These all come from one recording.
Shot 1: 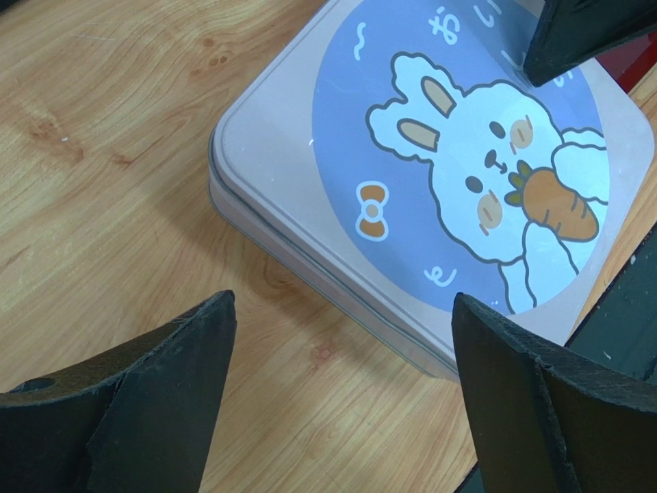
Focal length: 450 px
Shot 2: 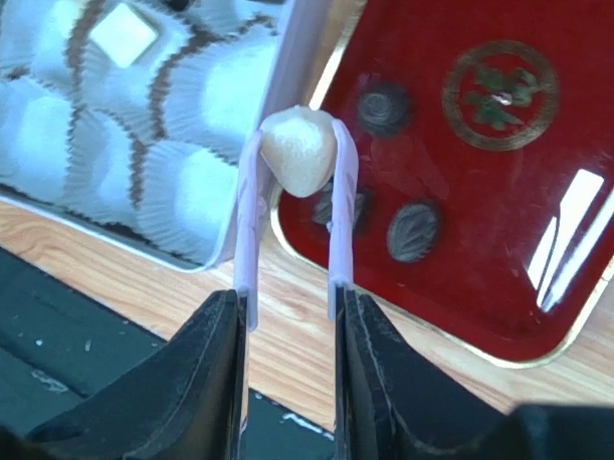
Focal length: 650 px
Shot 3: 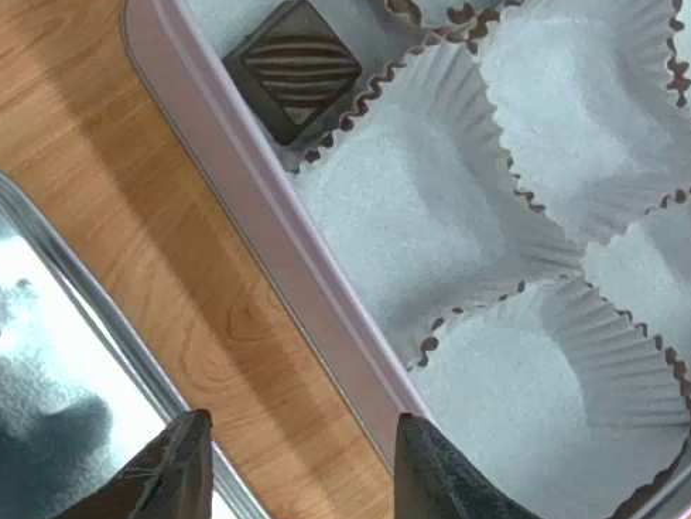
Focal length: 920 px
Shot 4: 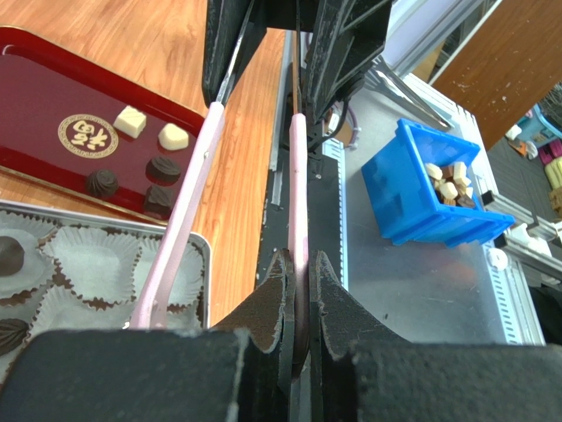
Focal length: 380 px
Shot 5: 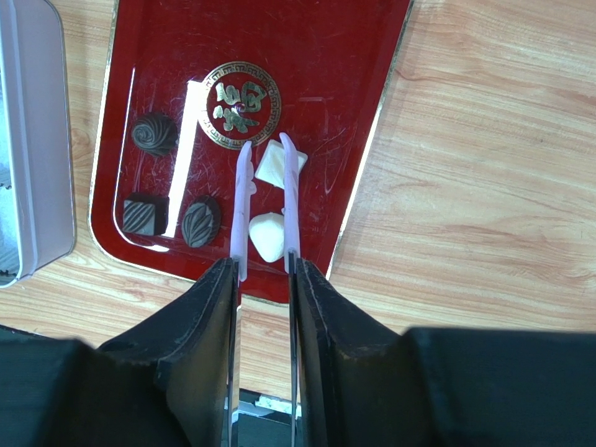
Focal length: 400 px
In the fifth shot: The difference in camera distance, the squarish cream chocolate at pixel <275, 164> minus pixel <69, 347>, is 22.5 cm.
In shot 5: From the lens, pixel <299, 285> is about 11.5 cm away.
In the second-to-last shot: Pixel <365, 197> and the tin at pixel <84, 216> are 40.2 cm apart.
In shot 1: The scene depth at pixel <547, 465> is 7.7 cm.
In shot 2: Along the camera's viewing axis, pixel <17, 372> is 42.9 cm out.
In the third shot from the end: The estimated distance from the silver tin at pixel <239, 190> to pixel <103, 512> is 12.7 cm.
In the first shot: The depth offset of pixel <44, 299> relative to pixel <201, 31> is -3.3 cm.
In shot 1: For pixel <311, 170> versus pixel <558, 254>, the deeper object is pixel <558, 254>.
